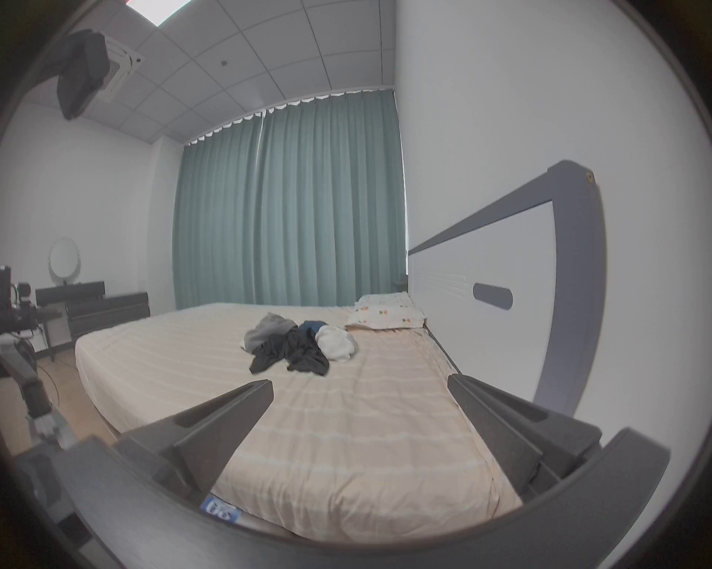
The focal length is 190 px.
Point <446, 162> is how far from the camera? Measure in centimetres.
Depth: 54.7 centimetres.
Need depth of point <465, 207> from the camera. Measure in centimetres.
Roughly 45.0 centimetres from the viewpoint.
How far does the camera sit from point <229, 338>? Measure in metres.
Depth: 0.850 metres.
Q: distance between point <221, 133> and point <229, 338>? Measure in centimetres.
Roughly 305.1 centimetres in a straight line.
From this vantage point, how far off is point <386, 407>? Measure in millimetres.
I'd estimate 408 millimetres.
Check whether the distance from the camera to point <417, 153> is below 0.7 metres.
no
